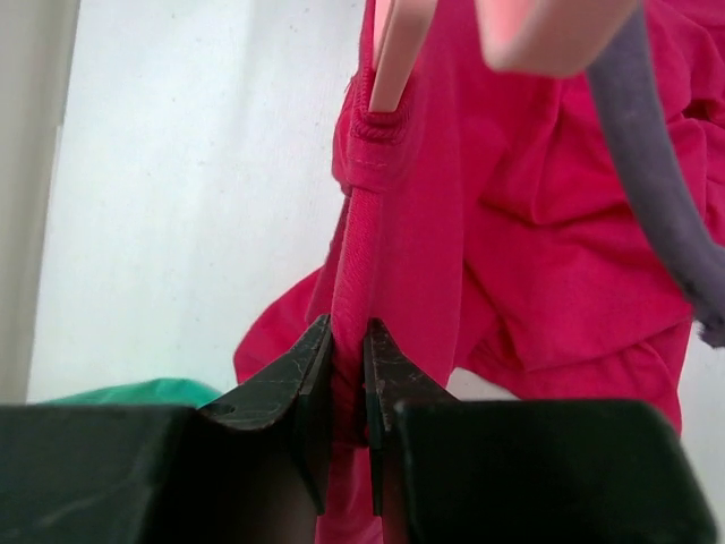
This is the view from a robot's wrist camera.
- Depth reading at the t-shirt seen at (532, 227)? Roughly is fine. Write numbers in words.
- Twenty-eight centimetres.
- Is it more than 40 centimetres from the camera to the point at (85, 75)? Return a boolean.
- True
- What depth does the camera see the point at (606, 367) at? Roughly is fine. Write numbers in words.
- Twenty-seven centimetres.
